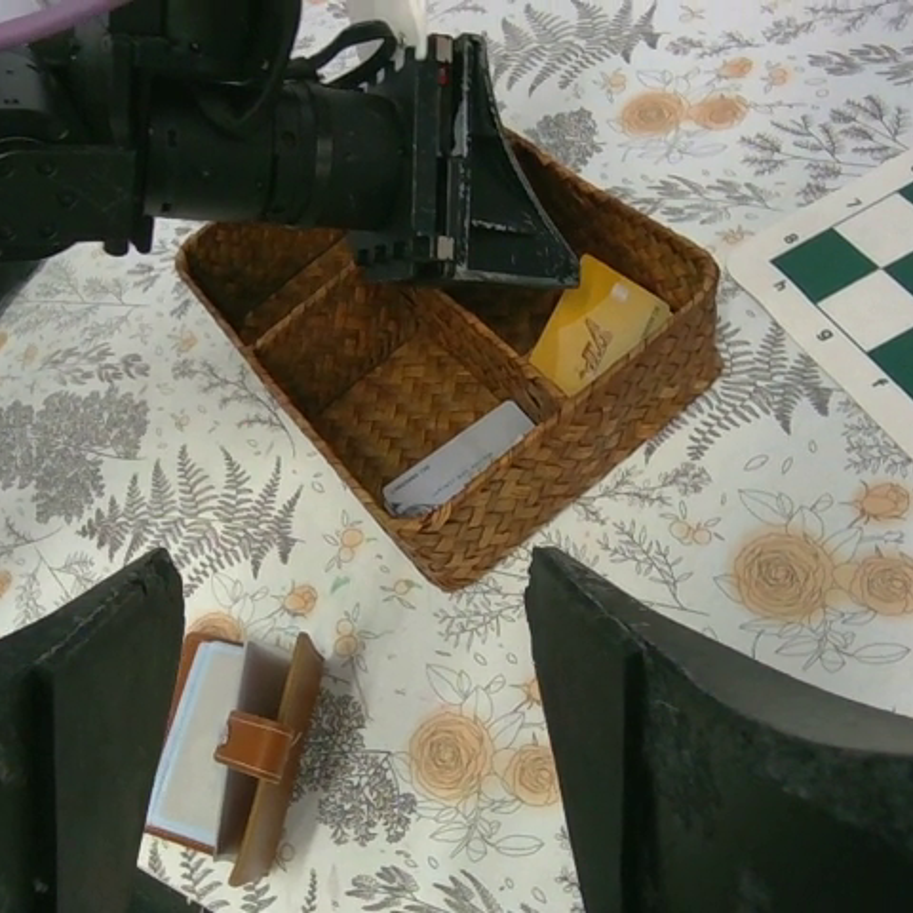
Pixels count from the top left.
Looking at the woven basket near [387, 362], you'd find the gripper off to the left in this shot.
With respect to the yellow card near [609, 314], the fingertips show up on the left side of the frame.
